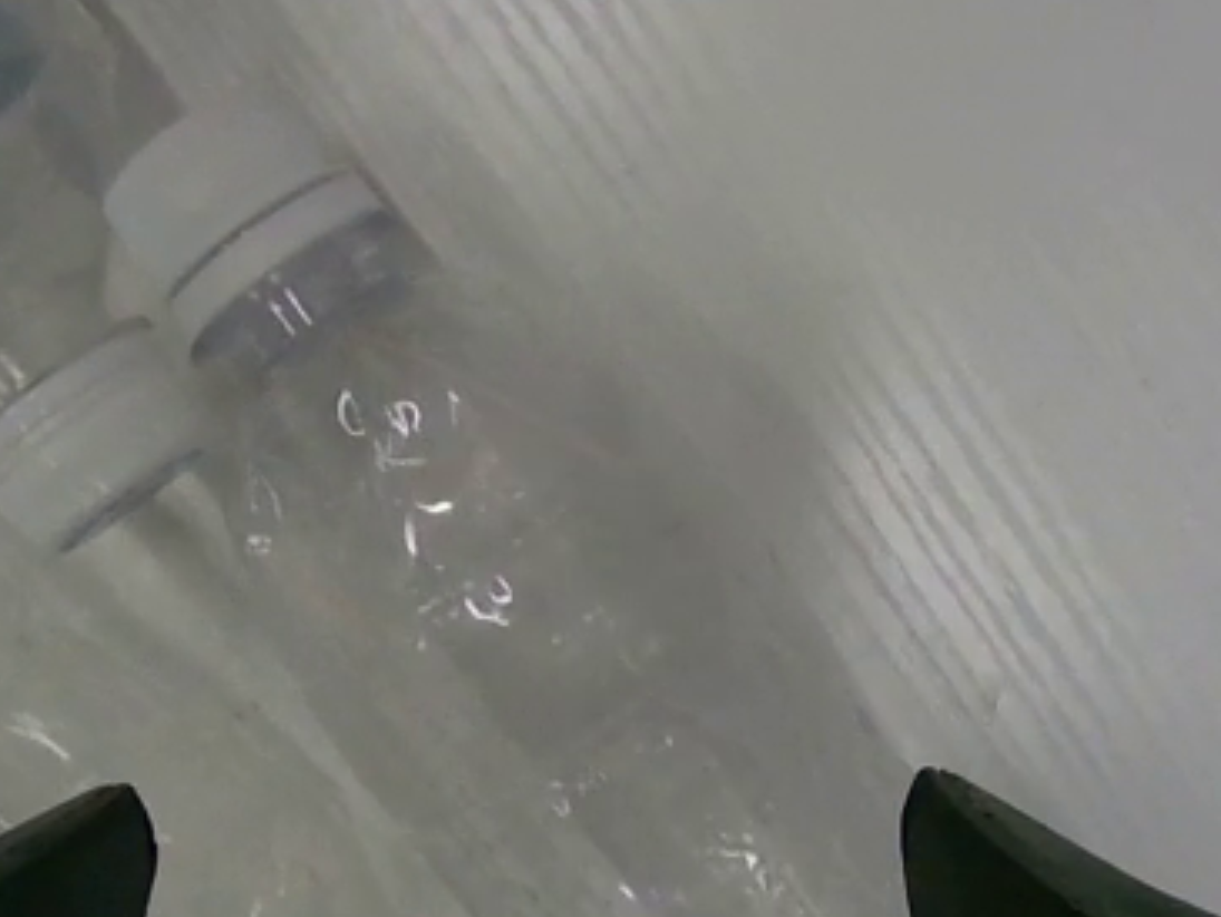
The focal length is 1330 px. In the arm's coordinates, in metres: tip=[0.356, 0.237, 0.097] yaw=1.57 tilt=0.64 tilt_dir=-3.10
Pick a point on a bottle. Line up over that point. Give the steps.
Bottle: pixel (480, 587)
Where the gripper would land: (555, 645)
Error right in the picture ≈ -0.012 m
Error up in the picture ≈ 0.009 m
Picture right, in the arm's axes = (cos(yaw), sin(yaw)) = (cos(1.57), sin(1.57)) = (0.001, 1.000)
Picture up, in the arm's axes = (-sin(yaw), cos(yaw)) = (-1.000, 0.001)
Move = error right · picture right + error up · picture up = -0.012 · (0.001, 1.000) + 0.009 · (-1.000, 0.001) = (-0.009, -0.012) m
Target = tip + move = (0.356, 0.237) + (-0.009, -0.012) = (0.347, 0.225) m
Distance to move = √((-0.009)² + (-0.012)²) = 0.015 m
Lined up before moving (within 0.02 m)? 0.015 < 0.02, so yes
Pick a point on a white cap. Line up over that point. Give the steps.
White cap: pixel (108, 426)
Where the gripper would land: (555, 645)
Error right in the picture ≈ -0.053 m
Error up in the picture ≈ 0.040 m
Picture right, in the arm's axes = (cos(yaw), sin(yaw)) = (cos(1.57), sin(1.57)) = (0.001, 1.000)
Picture up, in the arm's axes = (-sin(yaw), cos(yaw)) = (-1.000, 0.001)
Move = error right · picture right + error up · picture up = -0.053 · (0.001, 1.000) + 0.040 · (-1.000, 0.001) = (-0.040, -0.053) m
Target = tip + move = (0.356, 0.237) + (-0.040, -0.053) = (0.316, 0.184) m
Distance to move = √((-0.040)² + (-0.053)²) = 0.066 m
Lined up before moving (within 0.02 m)? 0.066 ≥ 0.02, so no
